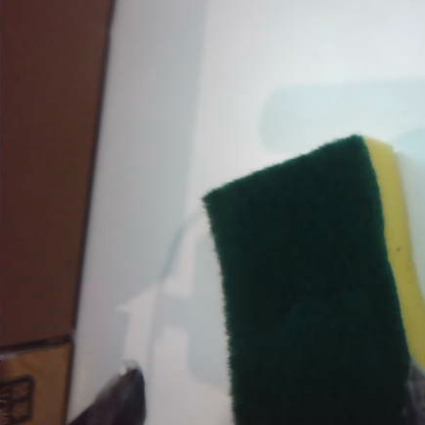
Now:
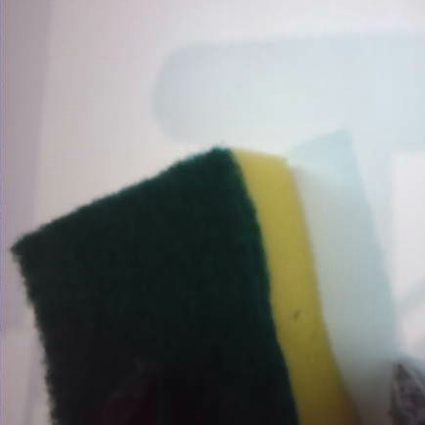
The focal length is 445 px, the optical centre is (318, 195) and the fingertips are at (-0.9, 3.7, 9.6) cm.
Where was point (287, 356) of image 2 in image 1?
[394, 272]
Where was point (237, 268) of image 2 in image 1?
[363, 211]
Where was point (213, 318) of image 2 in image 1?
[345, 242]
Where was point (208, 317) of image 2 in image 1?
[341, 242]
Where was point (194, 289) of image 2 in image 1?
[332, 224]
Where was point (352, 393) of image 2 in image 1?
out of view
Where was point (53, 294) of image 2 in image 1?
[229, 229]
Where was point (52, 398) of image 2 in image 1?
[226, 297]
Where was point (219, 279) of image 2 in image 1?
[350, 218]
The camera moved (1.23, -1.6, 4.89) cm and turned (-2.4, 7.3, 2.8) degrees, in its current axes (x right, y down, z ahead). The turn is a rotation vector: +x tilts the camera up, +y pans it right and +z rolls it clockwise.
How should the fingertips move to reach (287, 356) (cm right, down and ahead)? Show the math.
Same point in image 1: (394, 272)
Lens distortion: small
With the camera's turn undone = (394, 272) rotated by (2.4, -7.3, -2.8) degrees = (339, 250)
Shift in y = 250 - 356 = -106 px
Pixels from centre = 250 - 195 = 55 px
Depth = (focal length × move down - pixels from centre × move ahead) / shift = (445 × (-1.6) - 55 × 4.89) / (-106) = (-712 - 268.95) / (-106) = -980.95 / (-106) = 9.3 cm
Right of the camera = (x - centre x) × depth / focal length = (287 - 318) × 9.3 / 445 = -0.6 cm
Down from the camera = (y - centre y) × depth / focal length = (356 - 195) × 9.3 / 445 = 3.4 cm
From the fingertips = (right, down, depth) - fingertips = (-0.6, 3.4, 9.3) - (-0.9, 3.7, 9.6) = (0.3, -0.3, -0.3) cm
Between the fingers? yes
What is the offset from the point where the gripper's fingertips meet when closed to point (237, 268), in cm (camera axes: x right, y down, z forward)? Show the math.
Same point in image 1: (363, 211)
Lens distortion: small
With the camera's turn undone = (363, 211) rotated by (2.4, -7.3, -2.8) degrees = (306, 191)
Shift in y = 191 - 268 = -77 px
Pixels from centre = 191 - 195 = -4 px
Depth = (focal length × move down - pixels from centre × move ahead) / shift = (445 × (-1.6) - (-4) × 4.89) / (-77) = (-712 - (-19.56)) / (-77) = -692.44 / (-77) = 9.0 cm
Right of the camera = (x - centre x) × depth / focal length = (237 - 318) × 9.0 / 445 = -1.6 cm
Down from the camera = (y - centre y) × depth / focal length = (268 - 195) × 9.0 / 445 = 1.5 cm
From the fingertips = (right, down, depth) - fingertips = (-1.6, 1.5, 9.0) - (-0.9, 3.7, 9.6) = (-0.7, -2.2, -0.6) cm
Between the fingers? no
